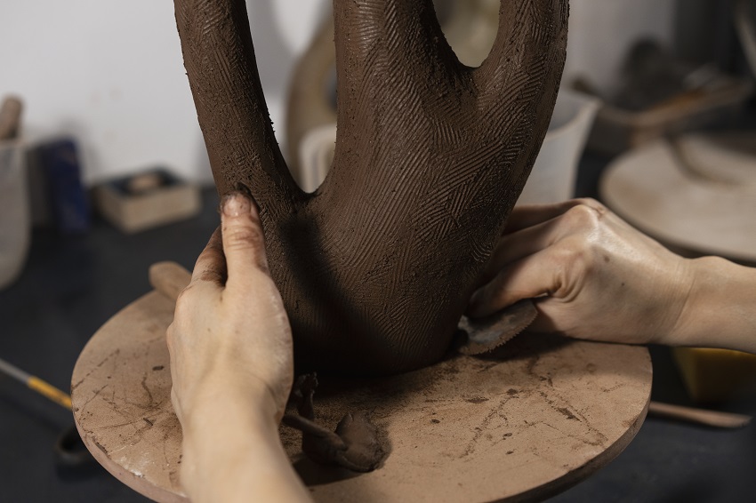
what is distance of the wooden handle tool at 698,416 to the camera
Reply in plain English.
I'd say 39.4 inches.
